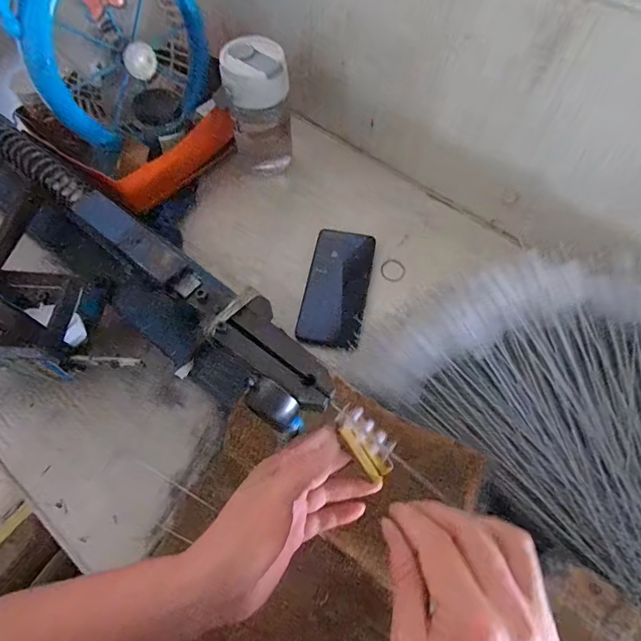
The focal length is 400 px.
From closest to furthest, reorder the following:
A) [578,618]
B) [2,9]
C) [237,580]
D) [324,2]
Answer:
[237,580] → [578,618] → [2,9] → [324,2]

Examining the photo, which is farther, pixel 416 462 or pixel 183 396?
pixel 183 396

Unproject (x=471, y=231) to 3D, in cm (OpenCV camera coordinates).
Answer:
(20.3, -12.0, 54.4)

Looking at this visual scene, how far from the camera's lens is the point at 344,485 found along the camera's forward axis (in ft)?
1.05

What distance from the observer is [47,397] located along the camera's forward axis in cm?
45.4

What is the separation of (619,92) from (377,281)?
295 millimetres

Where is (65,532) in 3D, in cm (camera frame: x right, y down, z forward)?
(-25.3, 21.1, 40.1)

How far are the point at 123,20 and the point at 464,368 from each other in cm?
55.8

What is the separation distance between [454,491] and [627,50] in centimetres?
41.1

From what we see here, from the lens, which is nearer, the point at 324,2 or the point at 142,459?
the point at 142,459

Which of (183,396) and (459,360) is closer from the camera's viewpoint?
(459,360)

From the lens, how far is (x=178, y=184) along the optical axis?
1.803ft

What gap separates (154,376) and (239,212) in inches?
10.15

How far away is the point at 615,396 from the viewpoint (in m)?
0.40

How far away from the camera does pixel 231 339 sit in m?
0.32

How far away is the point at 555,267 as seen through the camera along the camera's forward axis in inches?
15.91

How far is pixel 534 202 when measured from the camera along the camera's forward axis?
1.610 feet

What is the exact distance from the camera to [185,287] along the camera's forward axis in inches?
13.50

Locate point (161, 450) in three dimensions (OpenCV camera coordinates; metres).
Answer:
(-0.174, 0.142, 0.440)

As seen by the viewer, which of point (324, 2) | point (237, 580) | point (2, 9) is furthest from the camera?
point (324, 2)

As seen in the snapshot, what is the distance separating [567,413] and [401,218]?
31.6 cm

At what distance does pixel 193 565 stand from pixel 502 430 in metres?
0.29

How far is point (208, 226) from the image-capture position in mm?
563
